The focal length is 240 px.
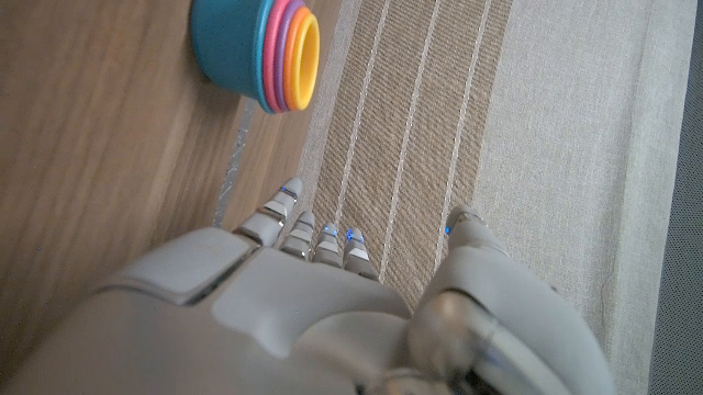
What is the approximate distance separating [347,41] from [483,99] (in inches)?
12.04

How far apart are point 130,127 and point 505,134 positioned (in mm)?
590

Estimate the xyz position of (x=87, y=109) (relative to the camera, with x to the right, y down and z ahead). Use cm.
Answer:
(-10.0, -3.3, 9.3)

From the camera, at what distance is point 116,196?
115mm

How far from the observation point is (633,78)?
21.07 inches

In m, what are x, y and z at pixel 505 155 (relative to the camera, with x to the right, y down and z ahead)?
(0.326, -0.092, 0.500)

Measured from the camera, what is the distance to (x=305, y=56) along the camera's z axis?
0.167m

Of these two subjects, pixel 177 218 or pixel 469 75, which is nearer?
pixel 177 218

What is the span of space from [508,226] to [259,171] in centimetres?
47.4

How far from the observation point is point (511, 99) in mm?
513

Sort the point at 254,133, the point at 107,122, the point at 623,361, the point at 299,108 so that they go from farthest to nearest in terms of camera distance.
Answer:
the point at 623,361 > the point at 254,133 > the point at 299,108 > the point at 107,122

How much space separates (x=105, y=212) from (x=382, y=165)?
41.8 cm

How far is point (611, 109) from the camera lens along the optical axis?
1.723ft

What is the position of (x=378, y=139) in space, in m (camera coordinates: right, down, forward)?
(0.063, -0.118, 0.486)

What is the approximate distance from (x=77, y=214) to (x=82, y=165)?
0.063 ft

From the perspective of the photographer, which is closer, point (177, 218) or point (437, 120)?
point (177, 218)

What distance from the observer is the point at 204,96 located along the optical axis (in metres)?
0.159

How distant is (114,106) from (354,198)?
1.262ft

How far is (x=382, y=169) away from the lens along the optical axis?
0.480 metres

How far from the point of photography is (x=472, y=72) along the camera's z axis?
51.4 centimetres

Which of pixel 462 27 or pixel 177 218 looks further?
pixel 462 27

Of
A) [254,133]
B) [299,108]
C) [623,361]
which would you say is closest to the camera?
[299,108]

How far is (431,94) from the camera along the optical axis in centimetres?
50.4
